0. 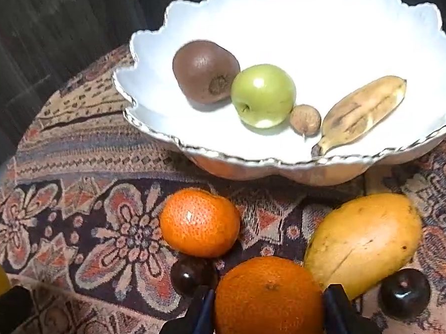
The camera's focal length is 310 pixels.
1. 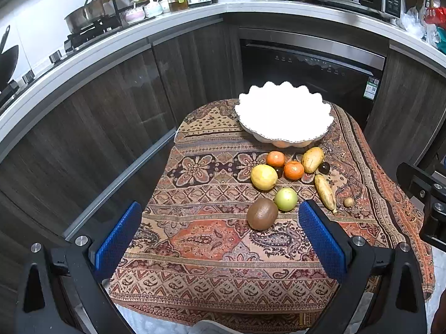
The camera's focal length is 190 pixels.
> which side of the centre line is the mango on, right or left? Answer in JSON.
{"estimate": "right"}
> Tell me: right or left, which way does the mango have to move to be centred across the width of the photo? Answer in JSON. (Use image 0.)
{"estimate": "left"}
